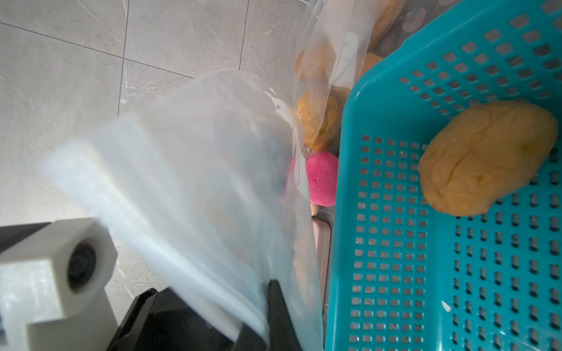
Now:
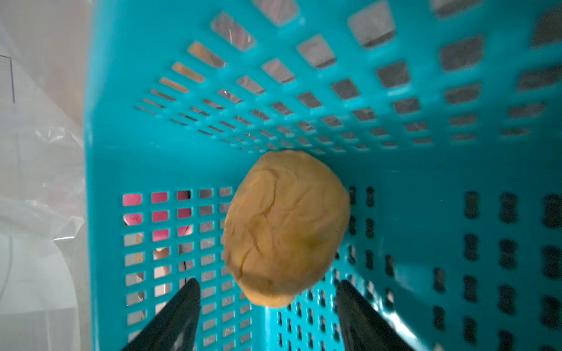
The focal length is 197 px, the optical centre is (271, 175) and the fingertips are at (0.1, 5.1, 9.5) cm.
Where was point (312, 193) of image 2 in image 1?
[528, 113]
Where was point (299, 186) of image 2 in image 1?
[515, 111]
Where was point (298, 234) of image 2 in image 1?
[514, 139]
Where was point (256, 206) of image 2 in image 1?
[472, 129]
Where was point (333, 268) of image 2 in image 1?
[529, 193]
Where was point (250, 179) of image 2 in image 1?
[457, 121]
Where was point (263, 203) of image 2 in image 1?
[480, 126]
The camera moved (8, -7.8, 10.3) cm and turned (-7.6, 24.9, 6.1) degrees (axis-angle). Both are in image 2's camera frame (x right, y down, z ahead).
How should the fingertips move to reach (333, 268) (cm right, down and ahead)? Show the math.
Same point in image 1: (529, 193)
Lens distortion: small
Corrected for the turn = (529, 193) rotated by (7.6, -24.9, -6.1) degrees = (374, 150)
Parallax in y = 150 - 268 = -118 px
Pixels from centre = 150 - 175 = -25 px
Depth = (focal length × move down - pixels from centre × move ahead) / parallax = (197 × (-7.8) - (-25) × 10.3) / (-118) = (-1536.6 - (-257.5)) / (-118) = -1279.1 / (-118) = 10.8 cm
Right of the camera ≈ 3.5 cm
Down from the camera ≈ 4.8 cm
Offset = (right, down, depth) - fingertips = (3.5, 4.8, 10.8) - (0.1, 5.1, 9.5) = (3.4, -0.3, 1.3) cm
Between the fingers? maybe
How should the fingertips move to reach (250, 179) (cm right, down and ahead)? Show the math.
Same point in image 1: (457, 121)
Lens distortion: small
Corrected for the turn = (457, 121) rotated by (7.6, -24.9, -6.1) degrees = (335, 96)
Parallax in x = 335 - 250 = 85 px
Pixels from centre = 335 - 271 = 64 px
Depth = (focal length × move right - pixels from centre × move ahead) / parallax = (197 × 8 - 64 × 10.3) / 85 = (1576 - 659.2) / 85 = 916.8 / 85 = 10.8 cm
Right of the camera = (x - centre x) × depth / focal length = (250 - 271) × 10.8 / 197 = -1.2 cm
Down from the camera = (y - centre y) × depth / focal length = (179 - 175) × 10.8 / 197 = 0.2 cm
Offset = (right, down, depth) - fingertips = (-1.2, 0.2, 10.8) - (0.1, 5.1, 9.5) = (-1.3, -4.9, 1.3) cm
Between the fingers? no
